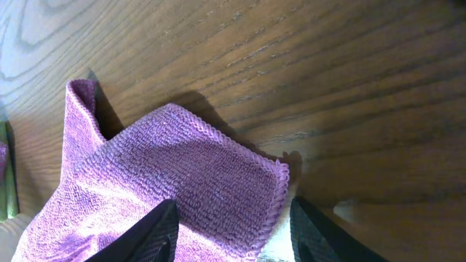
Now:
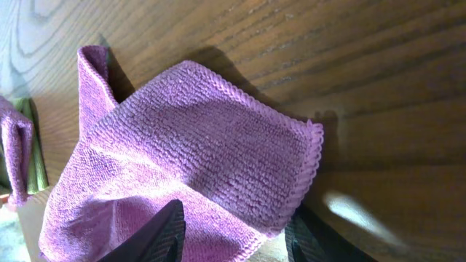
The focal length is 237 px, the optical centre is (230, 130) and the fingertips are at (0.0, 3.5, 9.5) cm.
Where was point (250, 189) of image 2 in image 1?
[226, 223]
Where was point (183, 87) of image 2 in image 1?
[166, 128]
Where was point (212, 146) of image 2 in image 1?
[193, 184]
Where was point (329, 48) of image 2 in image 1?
[293, 102]
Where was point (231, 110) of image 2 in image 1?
[210, 149]
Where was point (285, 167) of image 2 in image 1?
[257, 202]
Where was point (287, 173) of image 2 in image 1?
[259, 207]
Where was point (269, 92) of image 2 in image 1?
[244, 134]
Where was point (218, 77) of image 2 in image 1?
[199, 119]
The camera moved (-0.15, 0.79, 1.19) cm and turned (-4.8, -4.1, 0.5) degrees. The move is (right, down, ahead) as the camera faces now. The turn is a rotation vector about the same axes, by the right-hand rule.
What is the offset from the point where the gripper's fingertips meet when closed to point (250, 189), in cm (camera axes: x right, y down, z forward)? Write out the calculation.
In image 1: (226, 223)
Lens distortion: small
Corrected for the turn = (226, 223) rotated by (4.8, 4.1, -0.5) degrees = (244, 201)
Disparity in y = 201 − 189 = 12 px
Pixels from centre = 201 − 130 = 71 px
Depth = (focal length × move down − pixels from centre × move ahead) ÷ disparity = (237 × 0.79 − 71 × 1.19) ÷ 12 = (187.23 − 84.49) ÷ 12 = 102.74 ÷ 12 = 8.6 cm
Right of the camera = (x − centre x) × depth ÷ focal length = (250 − 230) × 8.6 ÷ 237 = 0.7 cm
Down from the camera = (y − centre y) × depth ÷ focal length = (189 − 130) × 8.6 ÷ 237 = 2.1 cm
From the fingertips = (right, down, depth) − fingertips = (0.7, 2.1, 8.6) − (0.0, 3.5, 9.5) = (0.7, -1.4, -0.9) cm
If I closed now, would that point be between the fingertips? maybe
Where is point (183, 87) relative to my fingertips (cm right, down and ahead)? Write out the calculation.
In image 1: (166, 128)
Lens distortion: small
Corrected for the turn = (166, 128) rotated by (4.8, 4.1, -0.5) degrees = (184, 109)
Disparity in y = 109 − 87 = 22 px
Pixels from centre = 109 − 130 = -21 px
Depth = (focal length × move down − pixels from centre × move ahead) ÷ disparity = (237 × 0.79 − (-21) × 1.19) ÷ 22 = (187.23 − (-24.99)) ÷ 22 = 212.22 ÷ 22 = 9.6 cm
Right of the camera = (x − centre x) × depth ÷ focal length = (183 − 230) × 9.6 ÷ 237 = -1.9 cm
Down from the camera = (y − centre y) × depth ÷ focal length = (87 − 130) × 9.6 ÷ 237 = -1.7 cm
From the fingertips = (right, down, depth) − fingertips = (-1.9, -1.7, 9.6) − (0.0, 3.5, 9.5) = (-1.9, -5.2, 0.1) cm
If I closed now, would that point be between the fingertips? no
